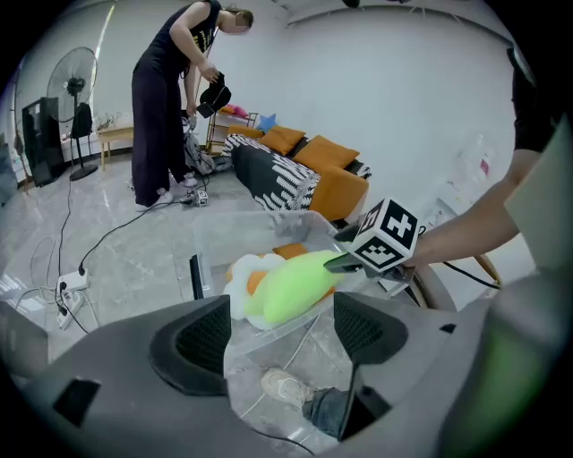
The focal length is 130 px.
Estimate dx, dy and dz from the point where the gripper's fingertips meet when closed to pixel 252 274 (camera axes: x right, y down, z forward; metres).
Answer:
(-0.128, 0.126, 0.416)

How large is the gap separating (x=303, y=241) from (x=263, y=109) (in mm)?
2250

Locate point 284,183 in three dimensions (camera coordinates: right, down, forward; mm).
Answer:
(18, -319, 896)

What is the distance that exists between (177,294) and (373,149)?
165.6 cm

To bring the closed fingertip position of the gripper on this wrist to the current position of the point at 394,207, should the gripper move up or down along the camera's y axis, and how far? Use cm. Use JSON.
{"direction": "up", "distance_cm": 8.3}

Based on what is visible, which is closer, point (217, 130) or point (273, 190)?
point (273, 190)

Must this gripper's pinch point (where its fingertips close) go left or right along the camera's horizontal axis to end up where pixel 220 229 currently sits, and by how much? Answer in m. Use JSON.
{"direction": "left", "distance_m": 0.239}

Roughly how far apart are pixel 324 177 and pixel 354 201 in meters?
0.579

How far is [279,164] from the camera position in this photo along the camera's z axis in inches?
38.33

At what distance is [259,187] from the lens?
3.681 feet

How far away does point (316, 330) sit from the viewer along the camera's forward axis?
52.7 centimetres

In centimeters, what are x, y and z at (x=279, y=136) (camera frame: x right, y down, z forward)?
(-2.1, -111.6, 141.3)

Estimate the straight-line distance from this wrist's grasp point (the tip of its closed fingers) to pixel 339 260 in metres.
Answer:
0.176

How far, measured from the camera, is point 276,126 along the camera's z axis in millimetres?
1496

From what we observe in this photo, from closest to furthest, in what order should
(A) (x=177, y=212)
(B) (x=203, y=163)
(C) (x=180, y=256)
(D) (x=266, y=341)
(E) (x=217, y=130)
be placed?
1. (D) (x=266, y=341)
2. (C) (x=180, y=256)
3. (A) (x=177, y=212)
4. (B) (x=203, y=163)
5. (E) (x=217, y=130)

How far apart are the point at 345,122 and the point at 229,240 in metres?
1.474

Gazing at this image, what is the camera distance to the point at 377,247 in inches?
6.11

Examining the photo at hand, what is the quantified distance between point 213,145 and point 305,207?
6.249ft

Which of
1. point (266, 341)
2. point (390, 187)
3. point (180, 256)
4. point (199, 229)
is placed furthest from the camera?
point (390, 187)

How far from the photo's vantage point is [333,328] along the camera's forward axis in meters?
0.548

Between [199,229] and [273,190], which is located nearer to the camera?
[199,229]

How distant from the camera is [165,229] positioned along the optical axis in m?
0.639

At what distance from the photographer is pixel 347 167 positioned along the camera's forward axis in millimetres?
1079

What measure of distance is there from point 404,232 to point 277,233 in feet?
1.909

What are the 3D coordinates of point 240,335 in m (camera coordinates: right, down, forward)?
(-0.161, 0.411, 0.438)

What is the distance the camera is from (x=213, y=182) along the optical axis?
121.2 centimetres

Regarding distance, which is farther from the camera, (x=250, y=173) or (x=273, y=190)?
(x=250, y=173)
